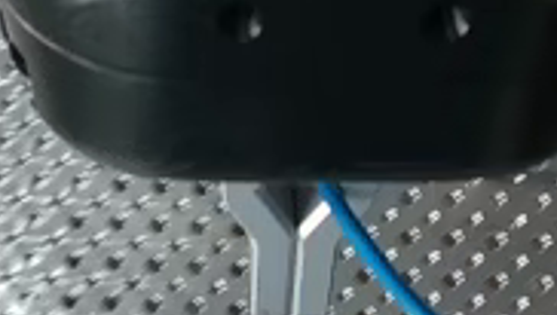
Q: Distance, the point at 420,212 to the point at 22,102?
A) 205 millimetres B) 110 millimetres C) 59 millimetres
A: A)
Q: what is distance of the point at 56,273 to the camera
A) 729 millimetres B) 1217 millimetres C) 2033 millimetres D) 437 millimetres
A: D)
Q: Given 200 millimetres, is the point at 420,212 nearer the camera than that?
A) No B) Yes
A: A)
Q: In the actual world, the point at 123,282 is how far from the point at 56,273?
A) 60 millimetres B) 109 millimetres C) 33 millimetres D) 199 millimetres
A: C)
Q: Estimate the true distance between the point at 537,285 and the point at 117,252.
A) 378 millimetres B) 197 millimetres
A: B)
Q: Find the distance between the point at 111,188 and the camera.
A) 451 millimetres B) 733 millimetres
A: A)
